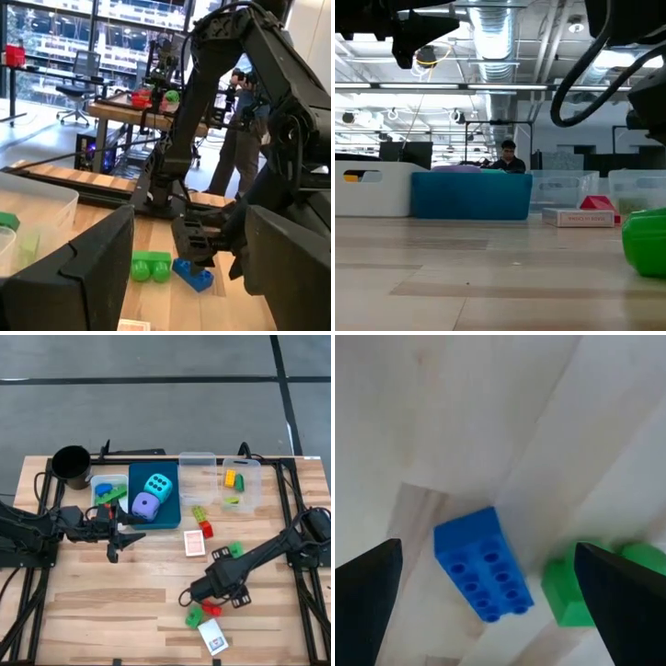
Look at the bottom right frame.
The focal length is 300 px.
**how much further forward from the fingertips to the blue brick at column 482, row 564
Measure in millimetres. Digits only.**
24

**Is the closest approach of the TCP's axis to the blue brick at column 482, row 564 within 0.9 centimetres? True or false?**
False

